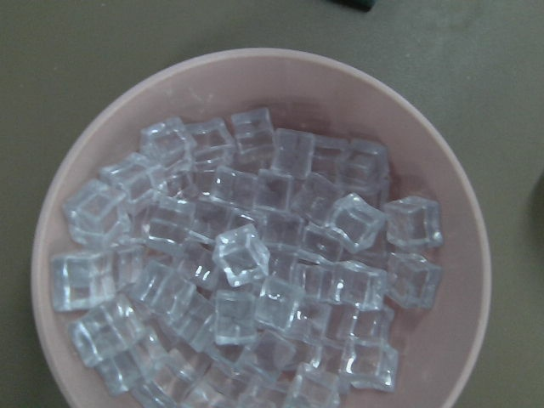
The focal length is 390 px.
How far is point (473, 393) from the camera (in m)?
0.280
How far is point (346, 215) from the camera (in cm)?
21.5
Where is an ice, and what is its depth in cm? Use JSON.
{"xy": [414, 278], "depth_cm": 20.6}
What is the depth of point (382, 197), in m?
0.222
